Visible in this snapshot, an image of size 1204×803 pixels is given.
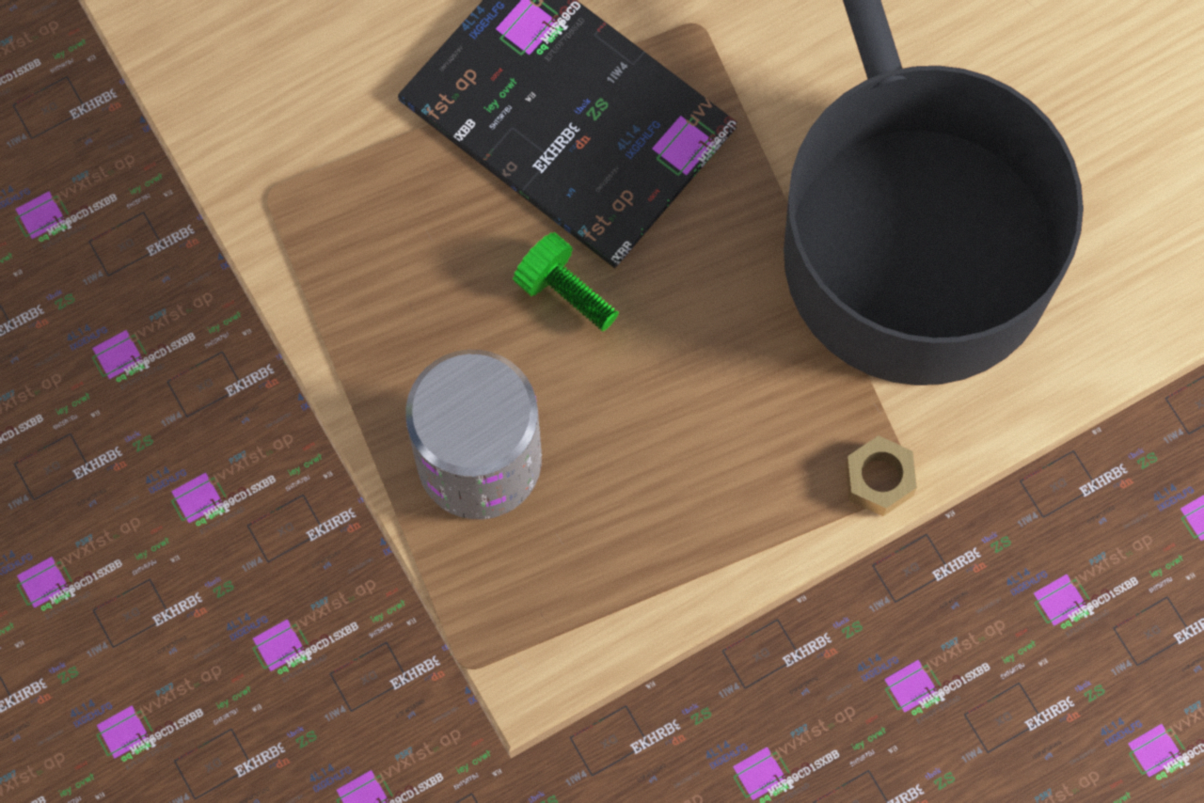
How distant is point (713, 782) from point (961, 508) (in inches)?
12.91

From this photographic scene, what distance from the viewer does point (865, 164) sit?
5.953 feet

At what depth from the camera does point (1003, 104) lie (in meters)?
1.750

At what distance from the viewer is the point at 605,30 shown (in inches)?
72.17

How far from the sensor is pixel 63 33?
107.84 inches

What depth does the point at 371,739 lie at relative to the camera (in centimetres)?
255.7

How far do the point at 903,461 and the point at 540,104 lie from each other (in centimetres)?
31.4

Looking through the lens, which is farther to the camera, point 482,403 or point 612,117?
point 612,117

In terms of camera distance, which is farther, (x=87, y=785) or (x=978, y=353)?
(x=87, y=785)

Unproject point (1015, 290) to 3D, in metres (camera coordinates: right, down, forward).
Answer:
(0.249, -0.067, 1.792)

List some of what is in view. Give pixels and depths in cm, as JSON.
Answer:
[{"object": "pot", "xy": [927, 216], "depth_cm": 180.5}, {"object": "nut", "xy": [888, 455], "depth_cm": 175.3}]

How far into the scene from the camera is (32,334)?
2.659m

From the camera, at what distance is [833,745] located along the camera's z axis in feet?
8.382

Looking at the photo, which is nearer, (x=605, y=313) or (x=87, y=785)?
(x=605, y=313)

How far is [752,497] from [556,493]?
117mm

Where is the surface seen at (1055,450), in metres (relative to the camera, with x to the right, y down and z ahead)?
(0.401, 0.044, 2.627)

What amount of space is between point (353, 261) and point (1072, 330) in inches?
17.21

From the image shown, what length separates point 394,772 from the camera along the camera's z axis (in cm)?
254.9
